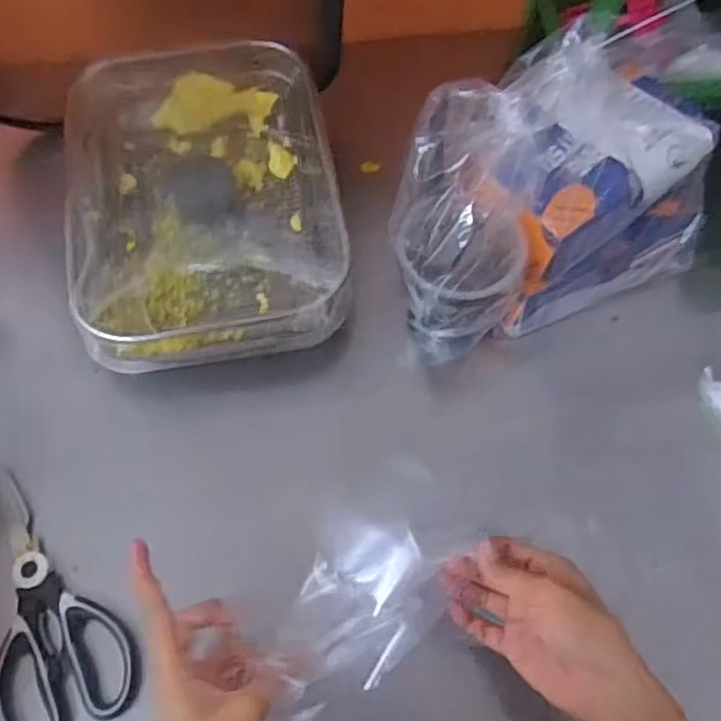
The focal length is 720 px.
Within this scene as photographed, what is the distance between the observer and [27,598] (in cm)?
48.7

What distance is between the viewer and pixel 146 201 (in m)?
0.643

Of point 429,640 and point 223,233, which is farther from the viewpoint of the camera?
point 223,233

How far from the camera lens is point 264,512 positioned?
592mm

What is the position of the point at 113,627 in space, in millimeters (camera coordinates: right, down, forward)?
(-168, 181, 486)

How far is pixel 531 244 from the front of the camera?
0.517m

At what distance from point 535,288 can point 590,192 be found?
0.259 feet

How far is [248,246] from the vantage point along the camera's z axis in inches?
25.01

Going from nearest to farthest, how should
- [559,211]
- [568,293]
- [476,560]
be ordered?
[476,560], [559,211], [568,293]

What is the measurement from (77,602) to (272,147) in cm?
41.6

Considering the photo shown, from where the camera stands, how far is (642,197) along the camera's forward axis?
0.536 m

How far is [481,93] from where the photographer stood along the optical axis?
0.475m

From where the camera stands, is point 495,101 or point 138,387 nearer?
point 495,101

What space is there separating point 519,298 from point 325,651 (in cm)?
29.1

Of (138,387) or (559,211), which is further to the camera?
(138,387)

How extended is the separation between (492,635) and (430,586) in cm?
5.6

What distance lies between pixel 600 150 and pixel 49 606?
1.686 ft

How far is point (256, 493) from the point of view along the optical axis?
0.595 meters

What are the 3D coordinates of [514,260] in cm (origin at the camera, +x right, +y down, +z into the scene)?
(11.1, -7.2, 51.5)

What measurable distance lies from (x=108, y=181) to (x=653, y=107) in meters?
0.468

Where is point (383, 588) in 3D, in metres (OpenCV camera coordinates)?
(0.013, 0.129, 0.406)

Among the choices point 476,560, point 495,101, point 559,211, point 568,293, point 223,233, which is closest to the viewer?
point 476,560

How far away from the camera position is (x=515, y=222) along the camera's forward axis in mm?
500
